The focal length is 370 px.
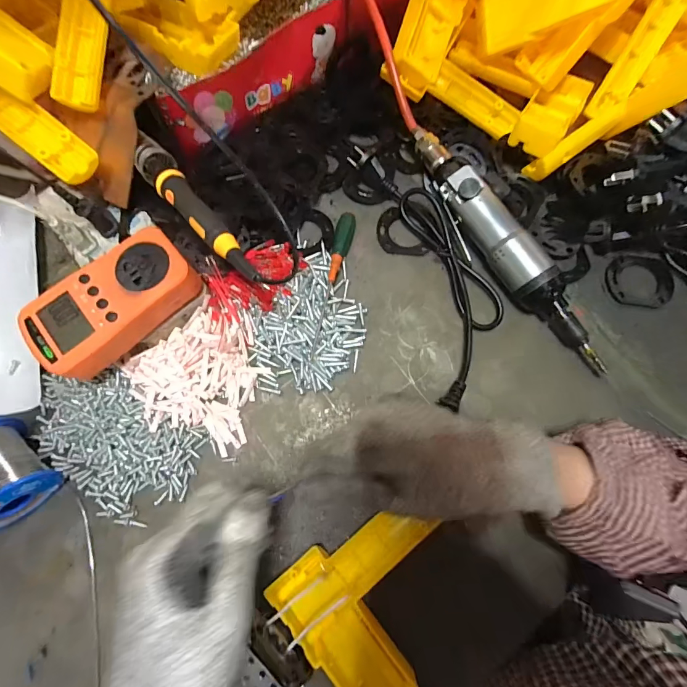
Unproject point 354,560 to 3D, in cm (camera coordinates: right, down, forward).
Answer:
(0.9, 16.5, 28.2)

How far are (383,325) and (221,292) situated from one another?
0.491ft

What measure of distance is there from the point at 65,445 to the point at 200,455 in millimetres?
115

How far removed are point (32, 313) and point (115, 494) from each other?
0.514 ft

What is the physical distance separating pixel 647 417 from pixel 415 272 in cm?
23.3

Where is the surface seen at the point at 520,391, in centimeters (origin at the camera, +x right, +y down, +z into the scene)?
(15.7, 4.3, 32.9)

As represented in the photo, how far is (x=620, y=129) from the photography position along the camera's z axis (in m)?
0.360

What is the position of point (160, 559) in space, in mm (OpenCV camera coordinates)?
(-90, 106, 181)

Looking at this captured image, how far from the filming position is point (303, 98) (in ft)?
1.245

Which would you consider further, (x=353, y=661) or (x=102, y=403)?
(x=102, y=403)

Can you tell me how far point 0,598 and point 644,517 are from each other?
1.499 feet

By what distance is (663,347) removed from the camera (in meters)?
0.333

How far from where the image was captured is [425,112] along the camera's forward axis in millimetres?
385

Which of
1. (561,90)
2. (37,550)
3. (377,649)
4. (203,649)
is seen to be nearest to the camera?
(203,649)

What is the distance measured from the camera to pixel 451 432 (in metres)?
0.225

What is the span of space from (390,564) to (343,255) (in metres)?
0.262

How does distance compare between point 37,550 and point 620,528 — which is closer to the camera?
point 620,528

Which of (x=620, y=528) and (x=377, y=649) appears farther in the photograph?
(x=377, y=649)

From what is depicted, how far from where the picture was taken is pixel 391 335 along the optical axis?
34.1 centimetres

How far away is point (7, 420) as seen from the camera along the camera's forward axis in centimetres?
30.2

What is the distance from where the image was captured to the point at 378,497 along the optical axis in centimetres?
21.9

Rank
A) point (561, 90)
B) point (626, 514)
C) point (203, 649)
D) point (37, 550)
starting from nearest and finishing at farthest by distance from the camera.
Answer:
1. point (203, 649)
2. point (626, 514)
3. point (37, 550)
4. point (561, 90)

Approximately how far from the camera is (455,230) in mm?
343
